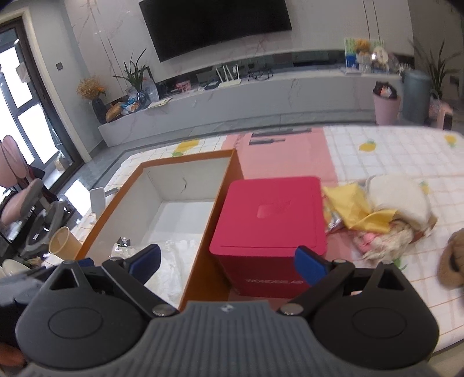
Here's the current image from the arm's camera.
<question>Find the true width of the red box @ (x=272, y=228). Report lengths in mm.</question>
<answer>Around 116 millimeters, I'd say.</answer>
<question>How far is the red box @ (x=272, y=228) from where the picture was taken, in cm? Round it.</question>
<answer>The red box @ (x=272, y=228) sits about 22 centimeters away.</answer>
